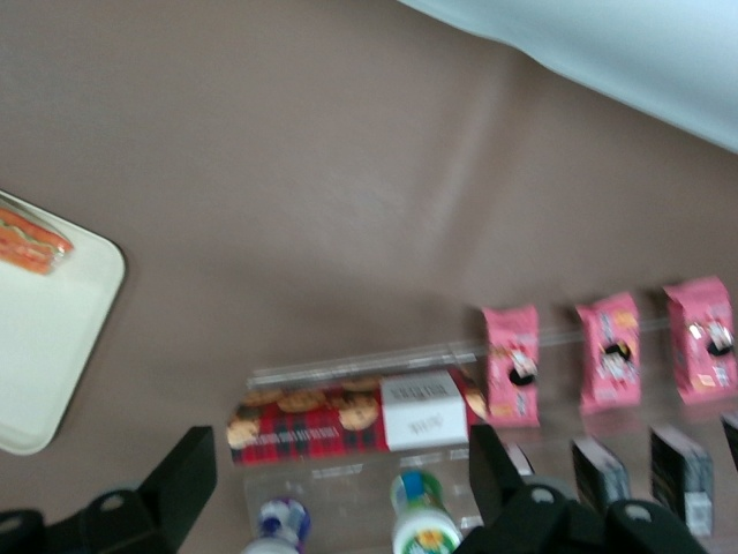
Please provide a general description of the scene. The photo shows packaged goods on a brownish surface, including three pink packets, a red and black checked package picturing cookies, several small dark boxes and two containers with white caps. A pale tray holding a wrapped food item is partly visible on the left, and a light blue object occupies the upper right corner. Black gripper fingers extend into view from the bottom.
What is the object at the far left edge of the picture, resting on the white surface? It appears to be a sandwich in clear wrapping.
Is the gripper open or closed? The gripper is open, as its two fingers are clearly apart.
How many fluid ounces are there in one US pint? 16 US fluid ounces
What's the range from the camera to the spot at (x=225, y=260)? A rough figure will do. 50 cm
